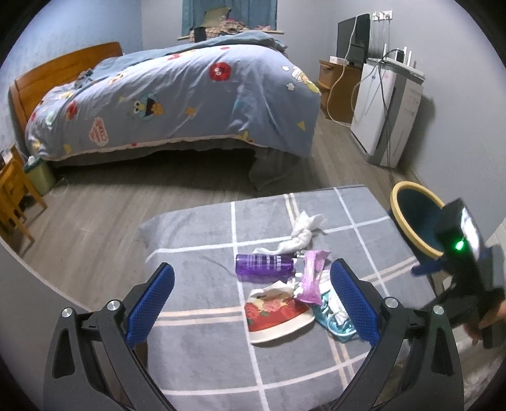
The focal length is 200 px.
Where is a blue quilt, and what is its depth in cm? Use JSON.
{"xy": [227, 86], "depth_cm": 55.4}
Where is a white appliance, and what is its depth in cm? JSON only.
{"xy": [391, 130], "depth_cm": 79.4}
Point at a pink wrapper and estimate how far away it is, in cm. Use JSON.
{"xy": [308, 291], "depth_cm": 23.9}
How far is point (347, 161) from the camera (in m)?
0.964
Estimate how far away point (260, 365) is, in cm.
20.1
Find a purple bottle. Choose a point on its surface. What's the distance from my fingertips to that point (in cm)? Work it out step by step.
Where the fingertips would meet: at (253, 259), depth: about 13.1 cm
Purple bottle: at (252, 267), depth: about 28.5 cm
Ahead = object depth - fingertip depth = 28.5 - 13.1 = 15.4 cm
Right of the fingertips: about -0.2 cm
Down from the fingertips: about 5.4 cm
Total distance = sqrt(ahead^2 + right^2 + down^2) = sqrt(15.4^2 + (-0.2)^2 + 5.4^2) = 16.3 cm
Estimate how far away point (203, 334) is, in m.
0.230
